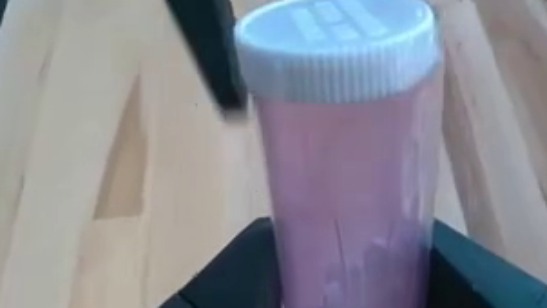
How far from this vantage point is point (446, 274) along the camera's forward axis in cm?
8.3

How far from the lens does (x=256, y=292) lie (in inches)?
2.96

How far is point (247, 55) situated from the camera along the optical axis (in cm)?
7.7

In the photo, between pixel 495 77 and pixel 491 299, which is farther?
pixel 495 77

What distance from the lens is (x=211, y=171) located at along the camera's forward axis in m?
0.360

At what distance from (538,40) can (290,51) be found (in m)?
0.347

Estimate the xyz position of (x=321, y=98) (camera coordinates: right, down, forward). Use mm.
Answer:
(6, -7, 73)

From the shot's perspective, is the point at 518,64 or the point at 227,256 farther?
the point at 518,64

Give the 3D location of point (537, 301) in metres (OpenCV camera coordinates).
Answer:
(0.032, 0.018, 0.071)

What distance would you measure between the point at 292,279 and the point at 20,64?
41.0 centimetres

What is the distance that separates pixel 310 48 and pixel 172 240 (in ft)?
0.924

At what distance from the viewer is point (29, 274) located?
0.343 m

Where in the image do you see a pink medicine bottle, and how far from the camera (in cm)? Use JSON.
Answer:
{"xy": [343, 183], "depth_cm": 7.9}

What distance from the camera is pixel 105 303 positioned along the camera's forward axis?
0.325 meters

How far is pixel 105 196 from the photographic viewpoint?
364mm

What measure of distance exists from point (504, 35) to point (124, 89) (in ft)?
0.850

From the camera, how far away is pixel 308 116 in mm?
75

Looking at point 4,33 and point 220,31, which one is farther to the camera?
point 4,33
